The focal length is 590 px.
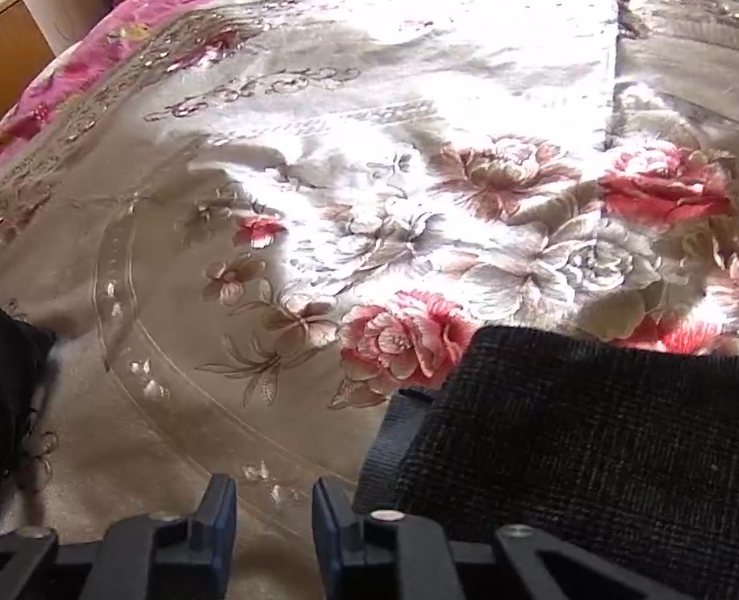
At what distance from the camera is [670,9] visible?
54.0 centimetres

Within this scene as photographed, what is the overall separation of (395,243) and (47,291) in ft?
0.897

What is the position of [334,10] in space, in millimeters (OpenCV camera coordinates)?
(-32, -372, 708)

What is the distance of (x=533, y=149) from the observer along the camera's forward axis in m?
0.413

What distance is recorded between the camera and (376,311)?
0.323m

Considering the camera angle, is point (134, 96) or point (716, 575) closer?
point (716, 575)

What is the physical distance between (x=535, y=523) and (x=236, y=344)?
201 millimetres

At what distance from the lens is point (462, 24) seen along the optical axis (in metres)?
0.594

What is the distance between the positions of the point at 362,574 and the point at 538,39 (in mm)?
562

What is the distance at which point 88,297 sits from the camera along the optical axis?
0.402m

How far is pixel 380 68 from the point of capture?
55.3cm

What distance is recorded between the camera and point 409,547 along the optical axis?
0.083m

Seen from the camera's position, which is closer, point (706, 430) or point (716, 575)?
point (716, 575)

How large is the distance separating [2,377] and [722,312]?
427 mm

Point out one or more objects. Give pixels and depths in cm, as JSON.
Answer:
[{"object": "pants", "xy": [657, 476], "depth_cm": 18.2}]

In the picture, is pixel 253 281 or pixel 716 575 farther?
pixel 253 281

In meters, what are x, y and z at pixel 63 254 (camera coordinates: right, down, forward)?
(-0.250, -0.041, 0.450)

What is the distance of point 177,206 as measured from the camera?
44.3cm
